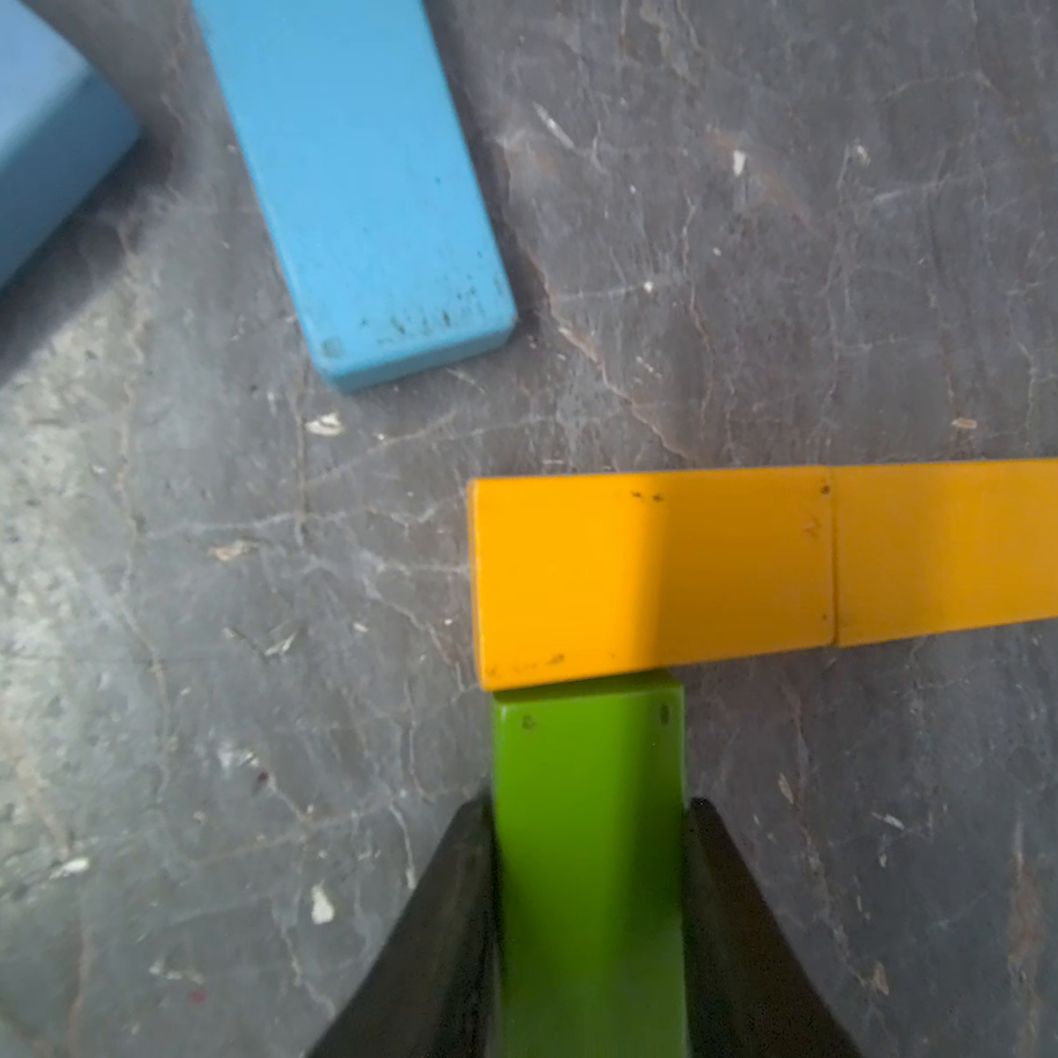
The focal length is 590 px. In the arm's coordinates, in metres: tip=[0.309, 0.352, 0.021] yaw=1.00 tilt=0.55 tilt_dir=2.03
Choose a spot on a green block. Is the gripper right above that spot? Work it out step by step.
Green block: at (584, 751)
Going straight down, the gripper lands at: (592, 850)
Error right in the image ≈ -0.004 m
Error up in the image ≈ 0.019 m
Image right, in the arm's axes = (cos(yaw), sin(yaw)) = (cos(1.00), sin(1.00)) = (0.540, 0.841)
Image up, in the arm's axes = (-sin(yaw), cos(yaw)) = (-0.841, 0.540)
Move = error right * image right + error up * image up = -0.004 * (0.540, 0.841) + 0.019 * (-0.841, 0.540) = (-0.018, 0.007) m
Target = tip + move = (0.309, 0.352) + (-0.018, 0.007) = (0.291, 0.359) m
Distance to move = sqrt((-0.018)^2 + 0.007^2) = 0.019 m
Lined up (within 0.02 m)? 0.019 < 0.02, so yes
